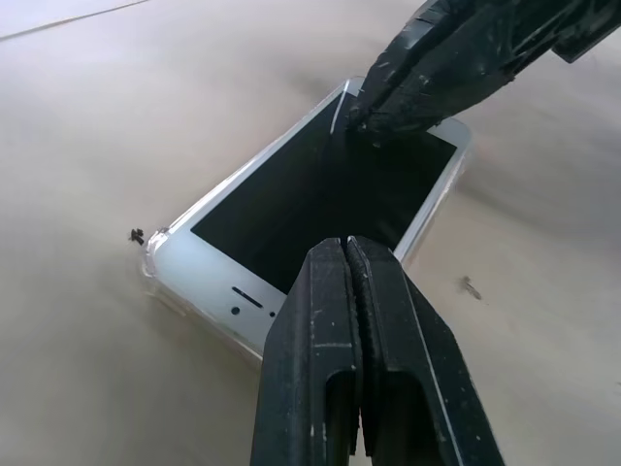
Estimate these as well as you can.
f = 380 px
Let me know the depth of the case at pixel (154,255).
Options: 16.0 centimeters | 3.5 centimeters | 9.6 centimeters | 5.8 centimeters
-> 9.6 centimeters
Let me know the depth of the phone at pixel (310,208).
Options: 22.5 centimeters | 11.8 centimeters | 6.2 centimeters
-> 11.8 centimeters
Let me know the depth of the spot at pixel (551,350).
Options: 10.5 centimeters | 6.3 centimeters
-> 10.5 centimeters
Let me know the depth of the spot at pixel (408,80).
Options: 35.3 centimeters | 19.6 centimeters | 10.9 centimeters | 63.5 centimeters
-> 10.9 centimeters
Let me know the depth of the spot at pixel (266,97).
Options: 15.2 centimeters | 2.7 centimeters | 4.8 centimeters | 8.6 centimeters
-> 15.2 centimeters
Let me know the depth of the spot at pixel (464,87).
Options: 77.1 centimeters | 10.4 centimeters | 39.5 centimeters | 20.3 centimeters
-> 10.4 centimeters
